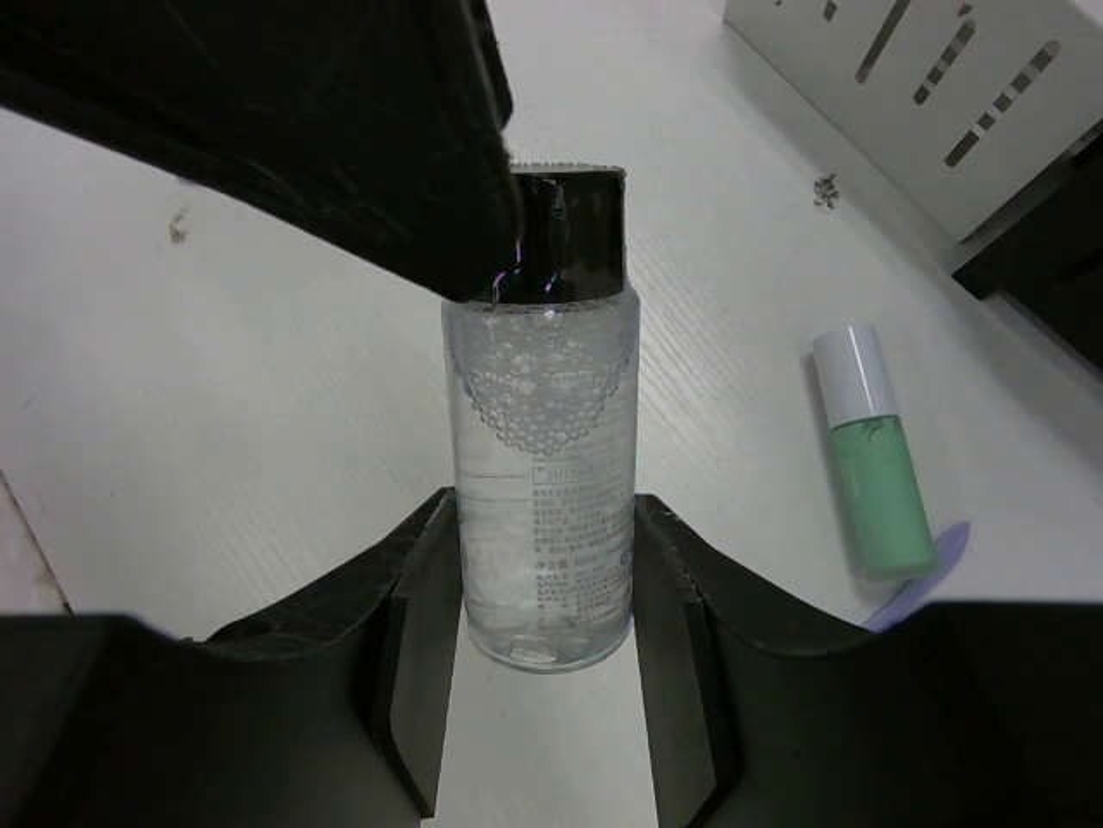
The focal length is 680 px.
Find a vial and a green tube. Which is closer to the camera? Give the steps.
Vial: pixel (542, 354), depth ≈ 11.1 cm
Green tube: pixel (890, 535), depth ≈ 29.1 cm
Compare the depths: 11.1 < 29.1
Closer to the camera: vial
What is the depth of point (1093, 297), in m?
0.292
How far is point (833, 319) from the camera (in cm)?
34.6
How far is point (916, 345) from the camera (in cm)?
34.0
